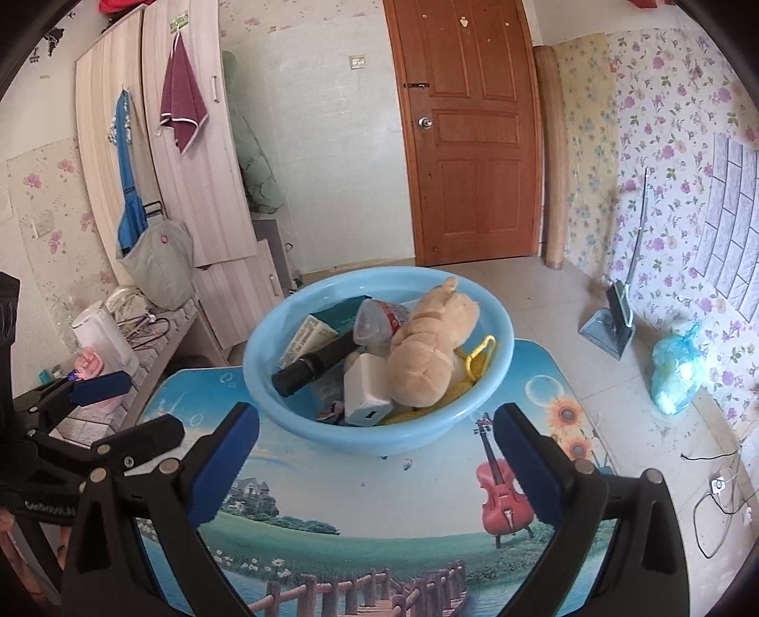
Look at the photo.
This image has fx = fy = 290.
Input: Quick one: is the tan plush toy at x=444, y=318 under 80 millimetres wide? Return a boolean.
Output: True
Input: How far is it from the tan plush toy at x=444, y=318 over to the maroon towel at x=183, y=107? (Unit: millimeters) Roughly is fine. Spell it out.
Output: Nine hundred sixty-three millimetres
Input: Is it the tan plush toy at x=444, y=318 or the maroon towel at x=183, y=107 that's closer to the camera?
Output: The tan plush toy
